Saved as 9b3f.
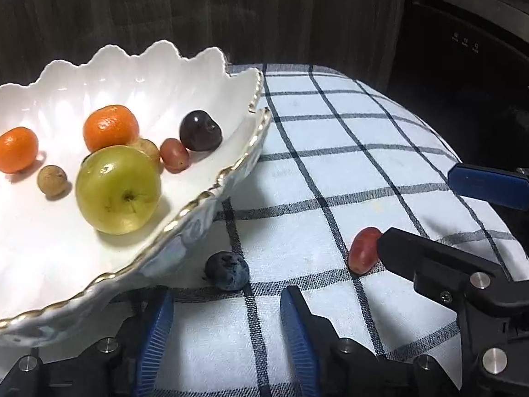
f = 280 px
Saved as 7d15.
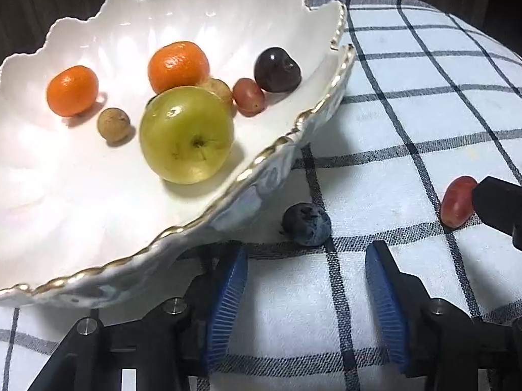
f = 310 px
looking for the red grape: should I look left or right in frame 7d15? Right.
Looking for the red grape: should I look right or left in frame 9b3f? Right.
